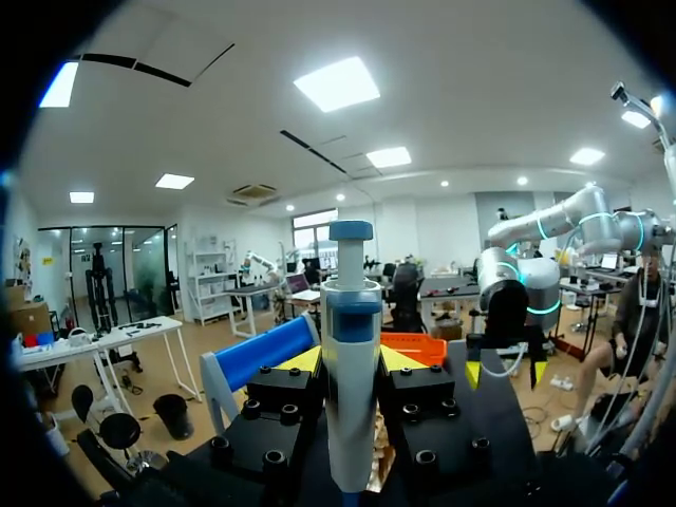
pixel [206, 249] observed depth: 405.7 cm
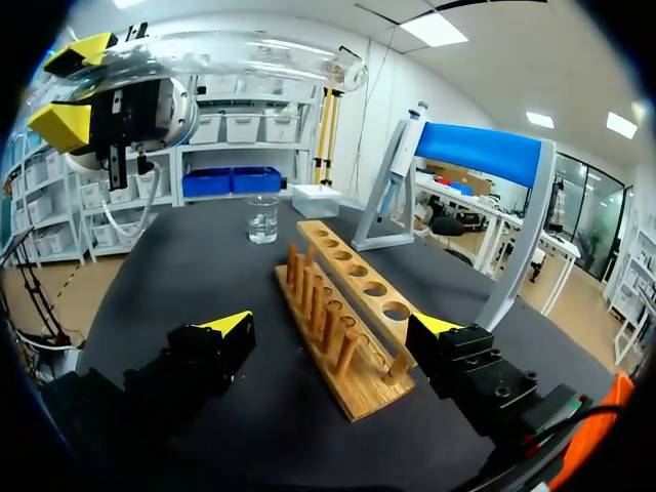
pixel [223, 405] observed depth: 12.8 cm
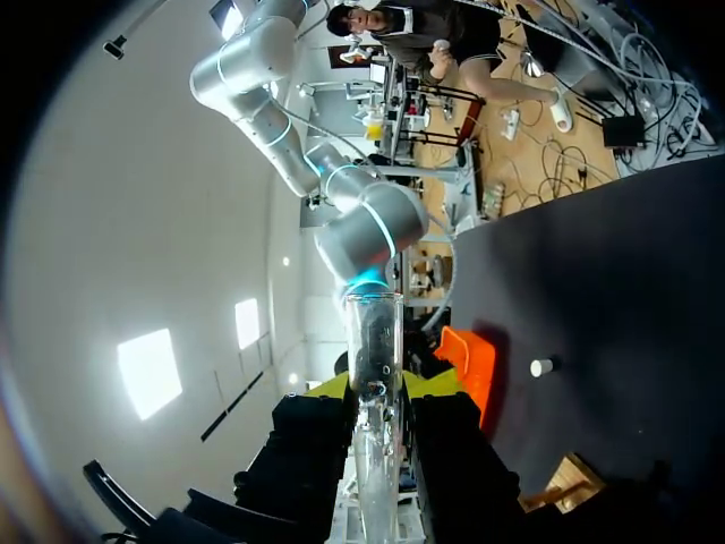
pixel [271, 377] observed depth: 359.1 cm
